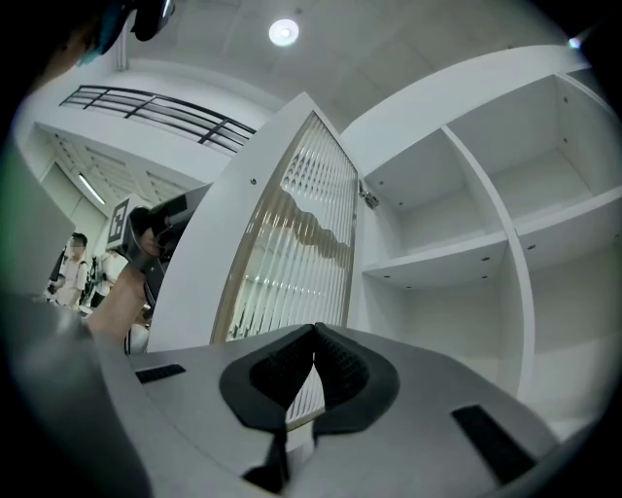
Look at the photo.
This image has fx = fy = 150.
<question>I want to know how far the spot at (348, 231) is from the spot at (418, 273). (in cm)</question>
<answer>roughly 17.1 cm</answer>
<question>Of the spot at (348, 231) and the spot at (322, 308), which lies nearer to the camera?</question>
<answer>The spot at (322, 308) is closest.</answer>
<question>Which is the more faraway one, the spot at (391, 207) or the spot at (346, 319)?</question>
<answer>The spot at (391, 207) is deeper.</answer>
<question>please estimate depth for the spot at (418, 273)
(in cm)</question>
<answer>That's 25.9 cm.</answer>
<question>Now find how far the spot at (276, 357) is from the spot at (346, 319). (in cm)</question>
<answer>Looks like 22.8 cm.</answer>
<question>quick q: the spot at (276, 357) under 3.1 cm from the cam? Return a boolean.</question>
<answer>False</answer>
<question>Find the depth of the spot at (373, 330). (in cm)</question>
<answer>Roughly 29.2 cm.</answer>
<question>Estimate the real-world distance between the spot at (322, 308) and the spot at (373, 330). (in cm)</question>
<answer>About 15.9 cm, straight-line.</answer>
